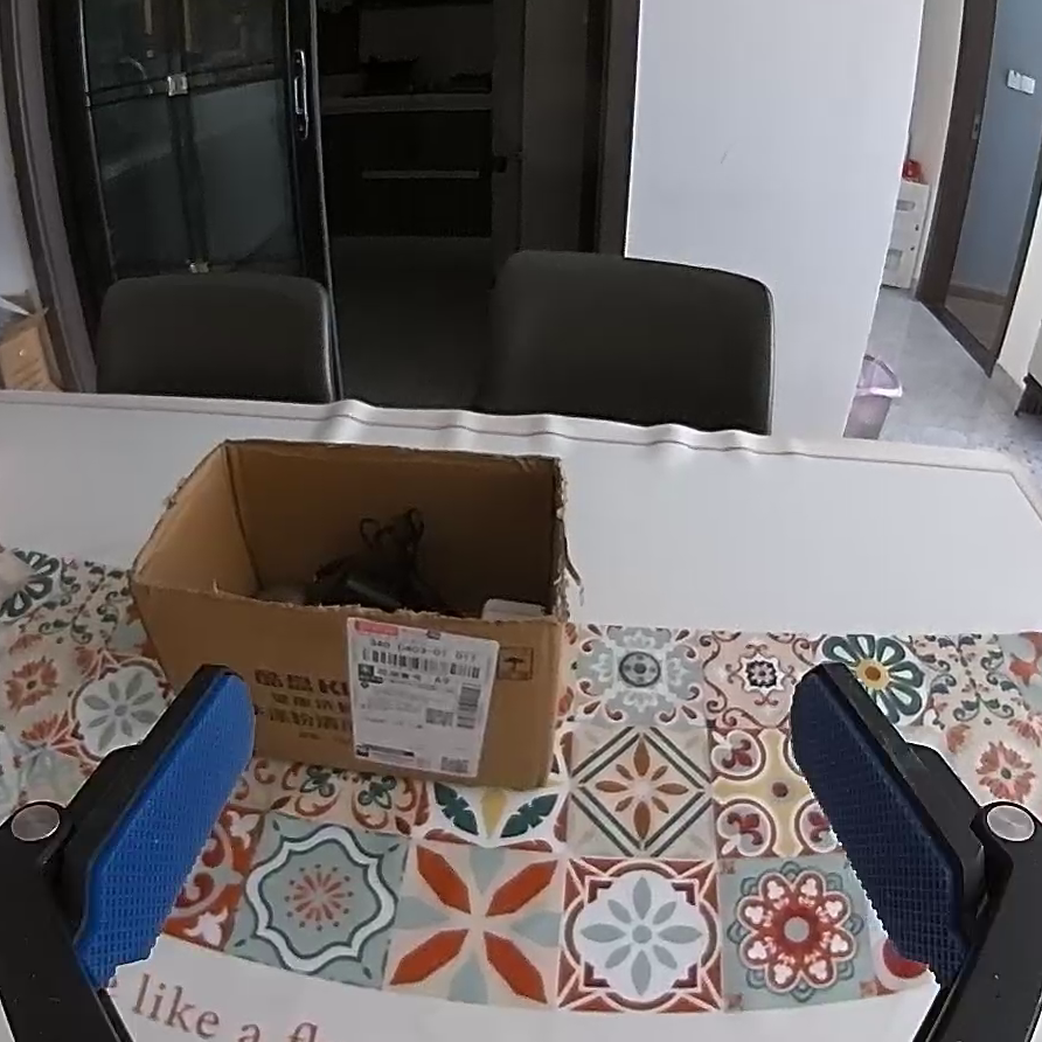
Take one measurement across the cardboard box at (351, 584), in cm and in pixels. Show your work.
Actual size ≈ 20.7 cm
Edge pixels: (339, 766), (361, 445)
Size in the image = √((361 − 339)² + (766 − 445)²) = 322 px
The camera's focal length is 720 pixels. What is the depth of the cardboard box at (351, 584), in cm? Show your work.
Depth = focal length × actual size ÷ size in the image = 720 × 20.7 ÷ 322 = 46.3 cm
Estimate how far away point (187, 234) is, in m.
1.71
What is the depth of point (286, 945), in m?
0.33
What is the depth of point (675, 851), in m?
0.39
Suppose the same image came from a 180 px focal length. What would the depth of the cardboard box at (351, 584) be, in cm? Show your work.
Depth = focal length × actual size ÷ size in the image = 180 × 20.7 ÷ 322 = 11.6 cm
